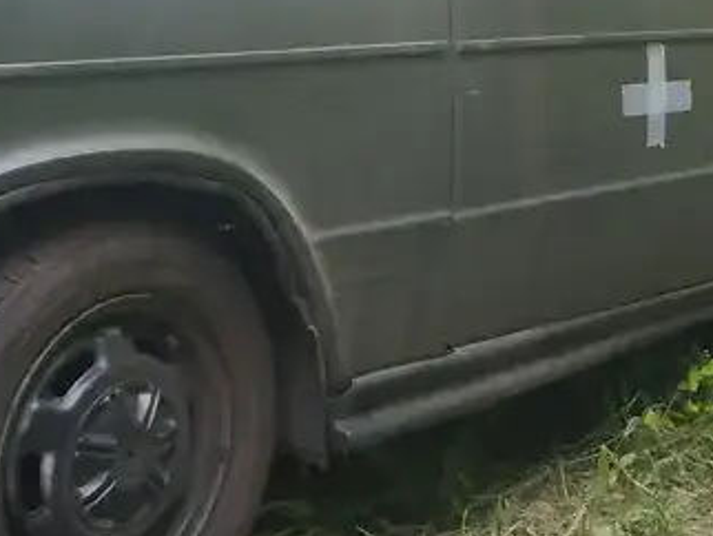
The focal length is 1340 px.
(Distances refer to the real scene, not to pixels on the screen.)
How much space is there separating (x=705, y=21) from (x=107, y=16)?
1.65 metres

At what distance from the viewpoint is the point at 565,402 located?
3738mm

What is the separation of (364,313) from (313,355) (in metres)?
0.12

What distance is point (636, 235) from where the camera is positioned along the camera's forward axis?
10.1 feet

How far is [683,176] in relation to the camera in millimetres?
3192

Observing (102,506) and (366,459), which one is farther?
(366,459)

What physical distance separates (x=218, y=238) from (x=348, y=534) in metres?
0.81

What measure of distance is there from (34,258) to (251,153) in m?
0.43

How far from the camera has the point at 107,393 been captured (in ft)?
7.15

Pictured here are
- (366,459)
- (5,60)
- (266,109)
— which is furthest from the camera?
(366,459)

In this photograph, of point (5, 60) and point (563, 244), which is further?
point (563, 244)

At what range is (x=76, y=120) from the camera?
2.03 metres

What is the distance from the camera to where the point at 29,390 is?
208cm

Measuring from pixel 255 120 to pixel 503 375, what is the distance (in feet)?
2.97

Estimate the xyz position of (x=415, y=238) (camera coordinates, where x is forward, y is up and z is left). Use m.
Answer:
(2.57, 0.06, -0.11)

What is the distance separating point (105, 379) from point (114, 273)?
0.59 feet

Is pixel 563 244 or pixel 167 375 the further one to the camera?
pixel 563 244

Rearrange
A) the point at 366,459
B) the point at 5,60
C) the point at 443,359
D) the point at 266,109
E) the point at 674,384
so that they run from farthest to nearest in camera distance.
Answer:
the point at 674,384, the point at 366,459, the point at 443,359, the point at 266,109, the point at 5,60

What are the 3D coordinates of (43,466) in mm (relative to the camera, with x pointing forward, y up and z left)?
(2120, -318, 503)

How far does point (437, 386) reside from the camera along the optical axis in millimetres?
2714

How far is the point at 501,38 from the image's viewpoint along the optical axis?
2668 mm

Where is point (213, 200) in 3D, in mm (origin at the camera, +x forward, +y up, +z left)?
(2291, 116, 246)

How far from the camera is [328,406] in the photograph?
2514mm
